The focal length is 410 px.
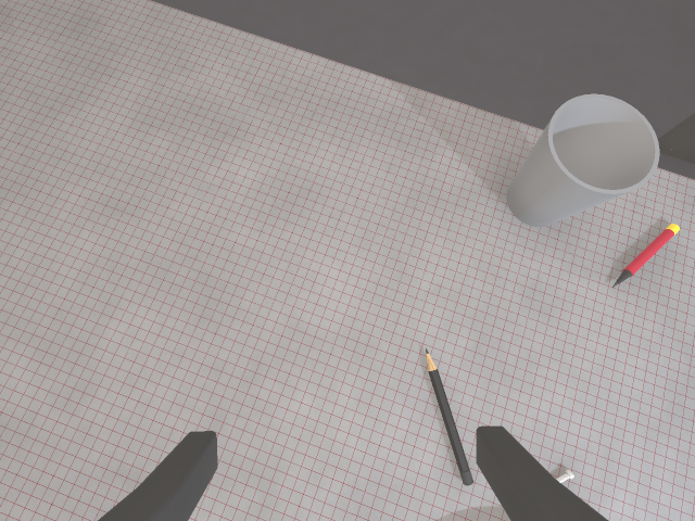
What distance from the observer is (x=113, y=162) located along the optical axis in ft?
1.20

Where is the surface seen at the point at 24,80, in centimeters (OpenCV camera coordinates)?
(-30.6, -17.0, 38.5)

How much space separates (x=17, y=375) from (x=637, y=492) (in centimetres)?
48.7

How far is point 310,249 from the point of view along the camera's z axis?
350 mm

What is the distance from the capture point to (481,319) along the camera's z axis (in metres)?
0.34

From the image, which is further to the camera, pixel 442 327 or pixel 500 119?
pixel 500 119

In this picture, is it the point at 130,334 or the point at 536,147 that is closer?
the point at 536,147

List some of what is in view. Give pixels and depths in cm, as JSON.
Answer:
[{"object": "pencil", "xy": [449, 422], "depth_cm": 31.1}, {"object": "pen", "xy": [647, 253], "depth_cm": 34.9}, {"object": "cup", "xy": [589, 152], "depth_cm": 32.5}]

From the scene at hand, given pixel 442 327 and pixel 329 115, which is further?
pixel 329 115

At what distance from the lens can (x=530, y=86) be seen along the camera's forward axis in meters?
1.42

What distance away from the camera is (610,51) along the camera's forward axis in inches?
57.61

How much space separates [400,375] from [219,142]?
261 millimetres

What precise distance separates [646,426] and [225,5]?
1.70 metres

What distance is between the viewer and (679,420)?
32.3 centimetres

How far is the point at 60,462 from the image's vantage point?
0.995 ft

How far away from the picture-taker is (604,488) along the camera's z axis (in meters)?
0.31

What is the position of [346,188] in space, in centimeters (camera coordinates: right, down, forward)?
(0.0, -6.5, 36.6)

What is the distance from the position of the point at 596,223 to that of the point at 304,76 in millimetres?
304
